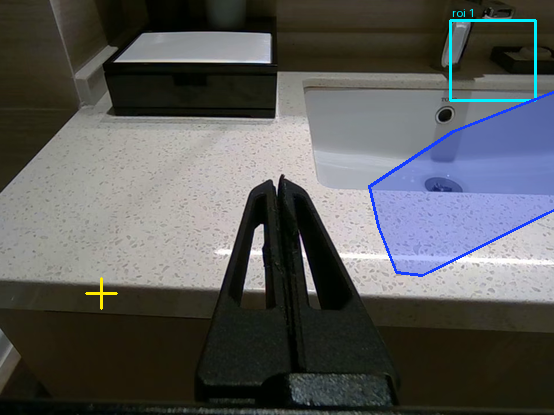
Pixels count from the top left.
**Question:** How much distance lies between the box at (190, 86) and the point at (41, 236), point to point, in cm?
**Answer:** 25.4 cm

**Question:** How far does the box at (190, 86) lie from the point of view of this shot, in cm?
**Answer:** 46.4 cm

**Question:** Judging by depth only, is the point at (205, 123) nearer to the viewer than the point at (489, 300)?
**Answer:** No

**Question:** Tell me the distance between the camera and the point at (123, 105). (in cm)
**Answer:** 47.3 cm

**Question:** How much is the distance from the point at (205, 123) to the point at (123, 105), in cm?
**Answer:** 11.0 cm

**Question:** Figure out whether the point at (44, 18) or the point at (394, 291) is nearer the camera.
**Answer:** The point at (394, 291)

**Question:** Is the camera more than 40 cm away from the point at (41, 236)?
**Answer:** No

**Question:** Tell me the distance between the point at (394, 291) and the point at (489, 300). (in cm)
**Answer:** 6.8 cm

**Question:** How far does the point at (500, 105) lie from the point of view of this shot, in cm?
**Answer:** 64.0 cm

